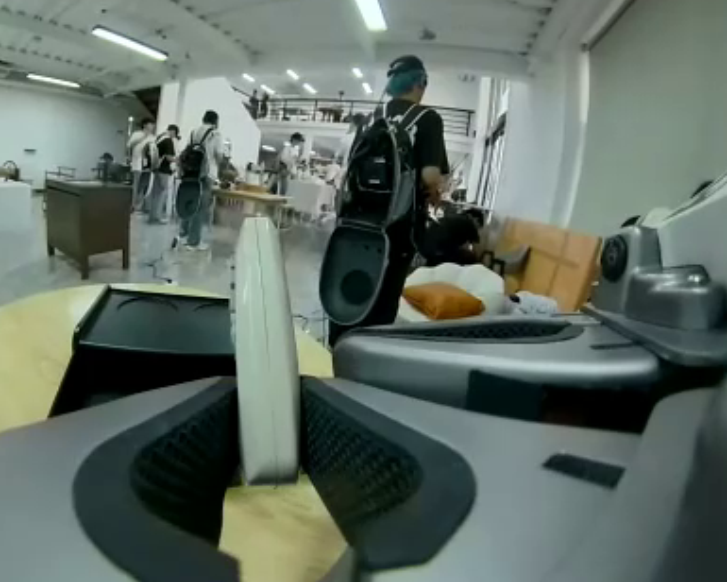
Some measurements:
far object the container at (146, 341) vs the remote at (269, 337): The container
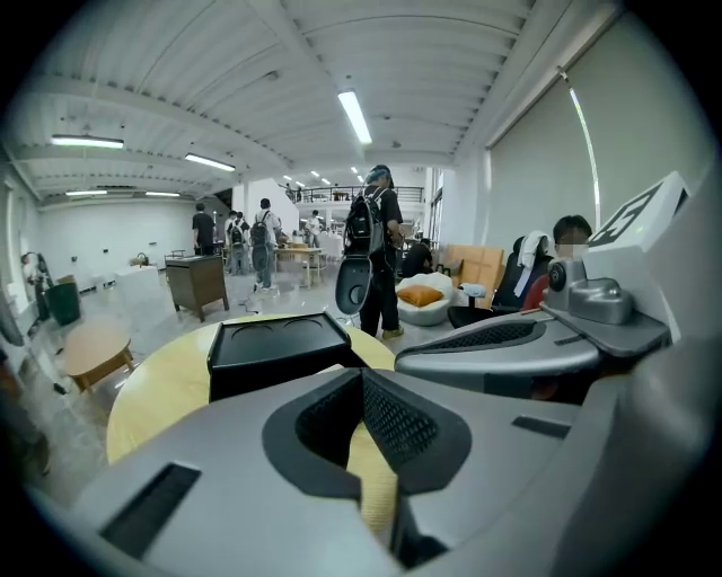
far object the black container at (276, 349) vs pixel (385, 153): Pixel (385, 153)
